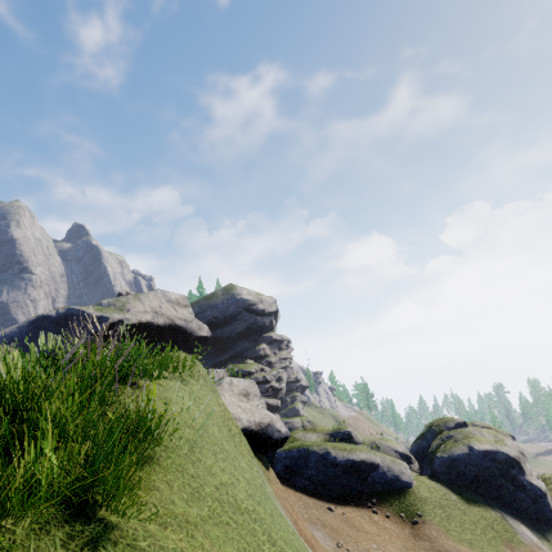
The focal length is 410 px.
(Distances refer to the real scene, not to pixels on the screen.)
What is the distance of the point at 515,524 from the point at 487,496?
1.59 metres

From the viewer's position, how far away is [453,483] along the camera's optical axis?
72.5 ft

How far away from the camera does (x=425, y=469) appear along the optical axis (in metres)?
23.2

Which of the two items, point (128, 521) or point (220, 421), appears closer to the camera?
point (128, 521)

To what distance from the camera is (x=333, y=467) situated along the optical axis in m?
20.2

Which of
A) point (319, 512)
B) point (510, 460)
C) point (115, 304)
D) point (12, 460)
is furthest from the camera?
point (115, 304)

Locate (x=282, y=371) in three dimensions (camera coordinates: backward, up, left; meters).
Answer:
(-71.15, -16.52, -0.95)

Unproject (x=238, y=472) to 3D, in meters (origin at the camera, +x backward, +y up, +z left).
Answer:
(-7.49, -3.53, 0.68)

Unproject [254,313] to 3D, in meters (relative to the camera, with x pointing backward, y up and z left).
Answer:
(-70.97, -6.71, 3.90)

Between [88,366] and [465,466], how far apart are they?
22.4 m

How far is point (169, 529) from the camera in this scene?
4208mm

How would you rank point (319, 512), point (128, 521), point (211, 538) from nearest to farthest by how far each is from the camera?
point (128, 521) → point (211, 538) → point (319, 512)

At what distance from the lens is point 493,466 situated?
22.5 meters

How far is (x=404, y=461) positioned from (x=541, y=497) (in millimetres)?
6816

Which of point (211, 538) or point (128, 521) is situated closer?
point (128, 521)

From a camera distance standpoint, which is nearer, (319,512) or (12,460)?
(12,460)

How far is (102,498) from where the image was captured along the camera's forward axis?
3.95 meters

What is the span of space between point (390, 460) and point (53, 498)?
20.2 metres

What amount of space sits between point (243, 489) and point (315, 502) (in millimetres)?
13723

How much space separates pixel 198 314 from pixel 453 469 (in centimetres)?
5210

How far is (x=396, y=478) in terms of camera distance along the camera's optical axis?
20386 millimetres

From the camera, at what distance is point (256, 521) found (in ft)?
20.1

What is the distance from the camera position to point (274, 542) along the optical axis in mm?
6072
